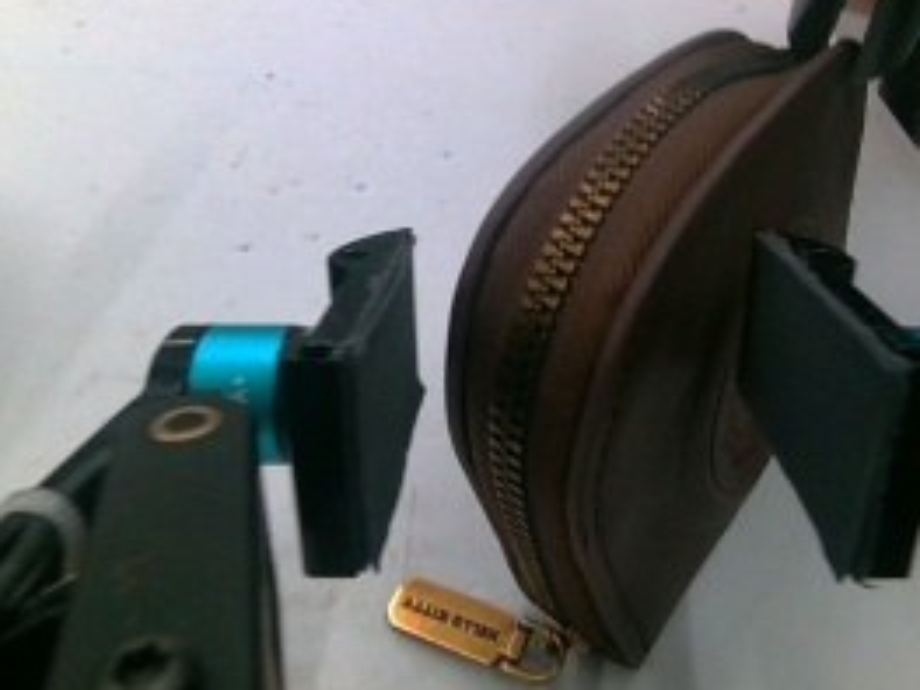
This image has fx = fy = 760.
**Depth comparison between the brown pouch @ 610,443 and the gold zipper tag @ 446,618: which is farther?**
The gold zipper tag.

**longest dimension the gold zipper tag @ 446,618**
3.3 cm.

